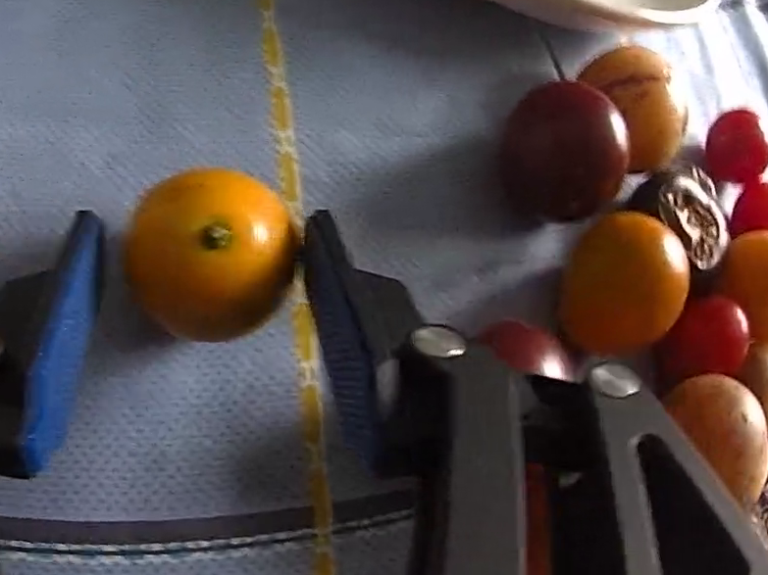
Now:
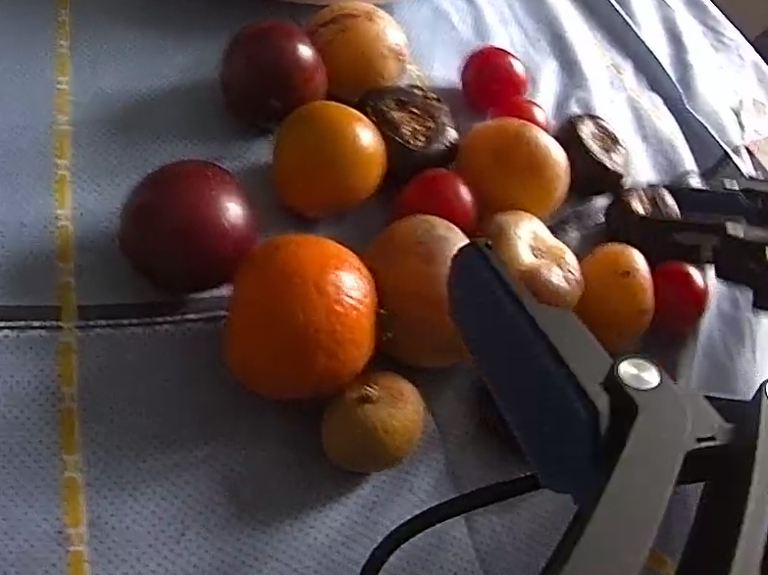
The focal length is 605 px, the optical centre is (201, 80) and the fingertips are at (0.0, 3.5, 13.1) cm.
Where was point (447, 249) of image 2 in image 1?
[758, 441]
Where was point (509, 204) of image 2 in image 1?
out of view
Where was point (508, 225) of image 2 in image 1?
out of view
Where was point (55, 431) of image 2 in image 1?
out of view
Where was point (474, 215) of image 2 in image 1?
[746, 357]
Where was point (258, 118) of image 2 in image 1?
[541, 211]
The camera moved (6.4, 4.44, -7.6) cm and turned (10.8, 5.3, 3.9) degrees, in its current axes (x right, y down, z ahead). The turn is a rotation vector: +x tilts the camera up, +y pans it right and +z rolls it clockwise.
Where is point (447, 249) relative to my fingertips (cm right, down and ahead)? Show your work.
In image 1: (758, 441)
Lens distortion: too large to triangulate
Estimated depth ≈ 14.9 cm
Right of the camera ≈ 6.6 cm
Down from the camera ≈ 4.6 cm
Offset = (right, down, depth) - fingertips = (6.6, 4.6, 14.9) - (0.0, 3.5, 13.1) = (6.6, 1.1, 1.8) cm
Between the fingers? no
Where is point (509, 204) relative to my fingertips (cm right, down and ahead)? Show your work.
In image 1: out of view, so can't triangulate
Estimated depth ≈ 18.5 cm
Right of the camera ≈ 10.6 cm
Down from the camera ≈ 4.2 cm
Offset = (right, down, depth) - fingertips = (10.6, 4.2, 18.5) - (0.0, 3.5, 13.1) = (10.6, 0.7, 5.4) cm
Between the fingers? no
